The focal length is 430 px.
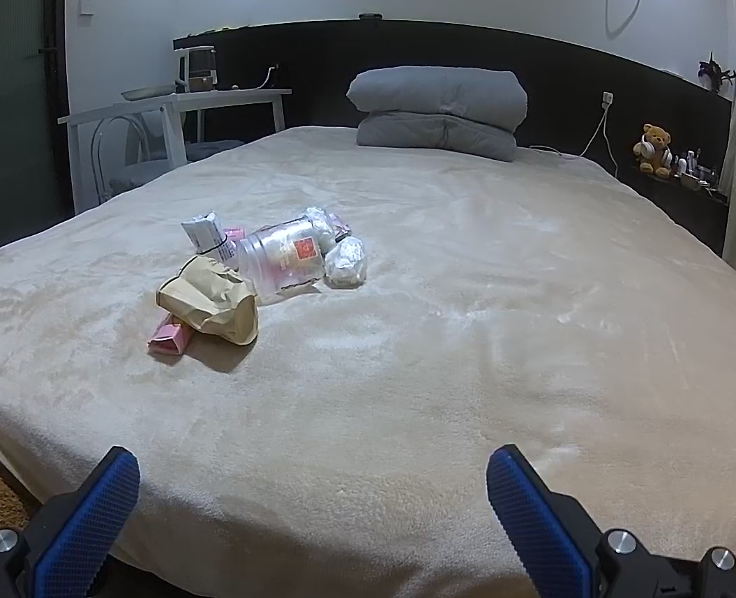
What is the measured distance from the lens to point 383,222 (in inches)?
24.58

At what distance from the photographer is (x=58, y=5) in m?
1.091

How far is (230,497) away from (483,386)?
0.201 metres

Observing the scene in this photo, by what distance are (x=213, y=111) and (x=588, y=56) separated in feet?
6.450

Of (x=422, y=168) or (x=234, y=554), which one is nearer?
(x=234, y=554)

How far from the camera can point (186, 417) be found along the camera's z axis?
0.950 feet

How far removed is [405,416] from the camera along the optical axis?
0.296 metres

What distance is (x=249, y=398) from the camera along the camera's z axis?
0.307 m

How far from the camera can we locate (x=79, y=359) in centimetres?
32.5

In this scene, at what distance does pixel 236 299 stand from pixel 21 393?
0.742ft

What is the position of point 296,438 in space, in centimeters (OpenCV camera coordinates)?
(-4.8, 9.5, 28.0)

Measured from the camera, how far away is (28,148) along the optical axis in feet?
3.952

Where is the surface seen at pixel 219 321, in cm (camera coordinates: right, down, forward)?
(-11.4, 1.6, 31.7)

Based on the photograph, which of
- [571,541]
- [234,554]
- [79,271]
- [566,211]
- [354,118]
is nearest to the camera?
[571,541]

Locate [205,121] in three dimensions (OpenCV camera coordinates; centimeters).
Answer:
(-86.7, -101.0, 211.7)

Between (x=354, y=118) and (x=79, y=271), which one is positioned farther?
(x=354, y=118)

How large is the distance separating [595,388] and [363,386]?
0.646 ft

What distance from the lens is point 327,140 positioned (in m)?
1.618

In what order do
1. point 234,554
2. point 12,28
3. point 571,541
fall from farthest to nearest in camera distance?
1. point 12,28
2. point 234,554
3. point 571,541

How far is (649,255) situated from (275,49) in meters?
1.990

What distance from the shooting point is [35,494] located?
29.3 centimetres

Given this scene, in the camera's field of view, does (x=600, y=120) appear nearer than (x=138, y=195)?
No

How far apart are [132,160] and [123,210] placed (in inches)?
47.18
